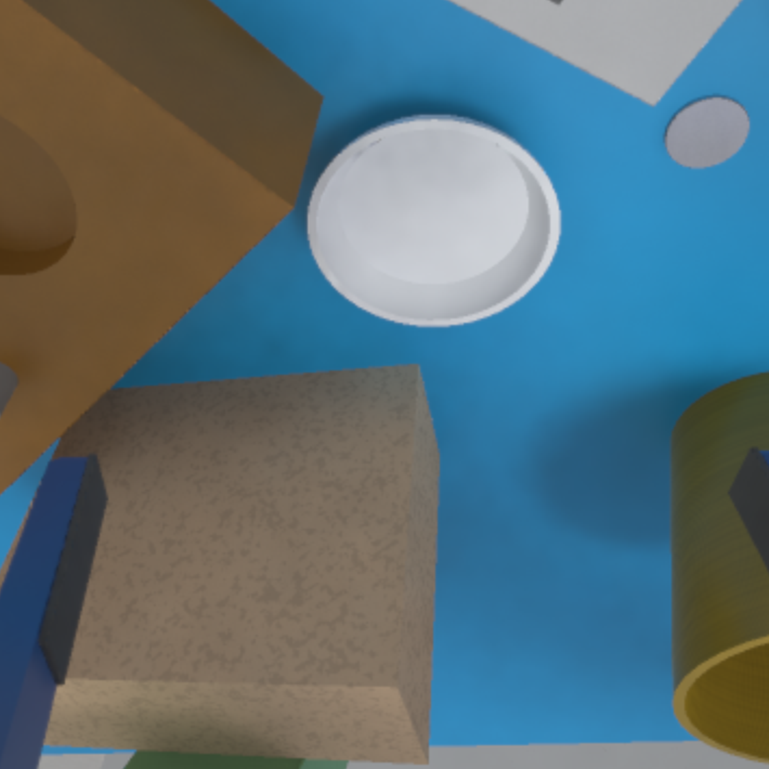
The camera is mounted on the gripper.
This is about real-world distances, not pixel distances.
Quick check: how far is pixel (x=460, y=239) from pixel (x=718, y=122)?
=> around 7 centimetres
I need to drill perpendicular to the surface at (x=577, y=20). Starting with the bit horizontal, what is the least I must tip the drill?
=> around 90 degrees
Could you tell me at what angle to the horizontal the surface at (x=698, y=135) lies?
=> around 0 degrees
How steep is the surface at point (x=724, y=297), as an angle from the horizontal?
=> around 0 degrees
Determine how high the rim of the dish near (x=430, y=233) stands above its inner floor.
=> around 1 centimetre
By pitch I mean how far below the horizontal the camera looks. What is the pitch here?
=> around 44 degrees
